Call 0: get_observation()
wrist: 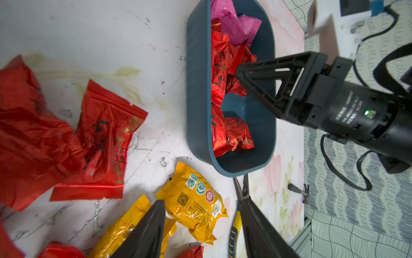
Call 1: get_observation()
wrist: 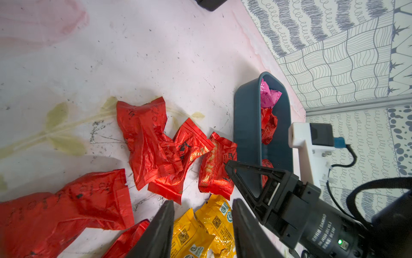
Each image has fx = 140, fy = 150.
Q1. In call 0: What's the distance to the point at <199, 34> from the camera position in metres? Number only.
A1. 0.178

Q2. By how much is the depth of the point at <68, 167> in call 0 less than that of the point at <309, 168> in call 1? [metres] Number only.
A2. 0.077

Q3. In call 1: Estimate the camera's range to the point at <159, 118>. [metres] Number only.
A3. 0.166

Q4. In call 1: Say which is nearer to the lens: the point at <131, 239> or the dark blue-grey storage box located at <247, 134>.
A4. point at <131, 239>

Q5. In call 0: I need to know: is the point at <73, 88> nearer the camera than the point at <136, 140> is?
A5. yes

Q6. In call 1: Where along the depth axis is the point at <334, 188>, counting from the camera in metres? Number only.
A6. 0.596

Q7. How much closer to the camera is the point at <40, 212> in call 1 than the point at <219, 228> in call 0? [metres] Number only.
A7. 0.160

